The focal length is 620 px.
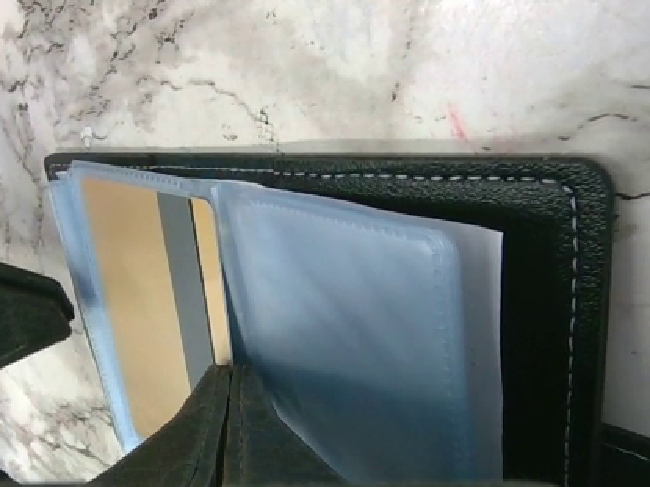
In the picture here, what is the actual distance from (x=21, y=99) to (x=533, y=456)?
175mm

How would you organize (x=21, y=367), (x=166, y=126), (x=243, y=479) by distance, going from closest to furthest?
(x=243, y=479)
(x=166, y=126)
(x=21, y=367)

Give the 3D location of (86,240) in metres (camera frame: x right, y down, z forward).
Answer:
(-0.069, -0.001, 0.173)

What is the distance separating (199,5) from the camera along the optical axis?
0.122 meters

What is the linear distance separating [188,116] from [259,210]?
0.034 meters

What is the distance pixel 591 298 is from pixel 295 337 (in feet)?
0.179

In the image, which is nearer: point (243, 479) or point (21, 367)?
point (243, 479)

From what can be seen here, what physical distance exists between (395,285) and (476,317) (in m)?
0.013

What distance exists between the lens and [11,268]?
167mm

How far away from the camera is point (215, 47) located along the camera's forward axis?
12.4 centimetres

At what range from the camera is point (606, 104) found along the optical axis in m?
0.081

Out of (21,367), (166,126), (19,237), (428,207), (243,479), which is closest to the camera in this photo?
(243,479)

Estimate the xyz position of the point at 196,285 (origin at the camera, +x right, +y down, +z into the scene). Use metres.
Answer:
(-0.030, 0.010, 0.141)

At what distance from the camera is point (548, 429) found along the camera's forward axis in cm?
9.5

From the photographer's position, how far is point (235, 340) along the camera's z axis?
13.7 cm

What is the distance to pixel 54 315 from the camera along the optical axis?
167 mm

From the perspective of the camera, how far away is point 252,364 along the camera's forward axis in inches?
5.32

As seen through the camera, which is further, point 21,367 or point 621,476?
point 21,367

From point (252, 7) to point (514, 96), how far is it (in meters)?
0.051

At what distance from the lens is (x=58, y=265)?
0.699ft

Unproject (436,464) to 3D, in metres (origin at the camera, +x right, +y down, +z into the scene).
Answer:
(0.018, 0.036, 0.101)

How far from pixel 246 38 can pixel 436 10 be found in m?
0.040

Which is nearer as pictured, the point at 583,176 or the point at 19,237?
the point at 583,176
